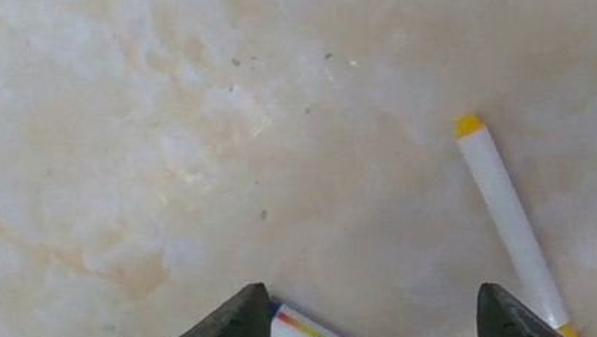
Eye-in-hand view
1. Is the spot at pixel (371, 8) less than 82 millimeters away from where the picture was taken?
No.
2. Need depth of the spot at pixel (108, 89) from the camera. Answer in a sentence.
The spot at pixel (108, 89) appears at a camera distance of 211 millimeters.
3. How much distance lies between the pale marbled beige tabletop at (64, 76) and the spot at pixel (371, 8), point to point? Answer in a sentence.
Between the pale marbled beige tabletop at (64, 76) and the spot at pixel (371, 8), the distance is 99 millimeters.
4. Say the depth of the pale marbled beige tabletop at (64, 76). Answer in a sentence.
Looking through the camera, the pale marbled beige tabletop at (64, 76) is about 213 millimeters away.
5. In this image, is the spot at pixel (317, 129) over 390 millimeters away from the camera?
No.
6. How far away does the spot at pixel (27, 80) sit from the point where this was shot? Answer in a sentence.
The depth of the spot at pixel (27, 80) is 215 millimeters.
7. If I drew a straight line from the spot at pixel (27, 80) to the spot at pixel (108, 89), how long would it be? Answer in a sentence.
The distance separating the spot at pixel (27, 80) and the spot at pixel (108, 89) is roughly 26 millimeters.
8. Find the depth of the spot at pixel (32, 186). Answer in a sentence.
The picture puts the spot at pixel (32, 186) at a depth of 219 millimeters.
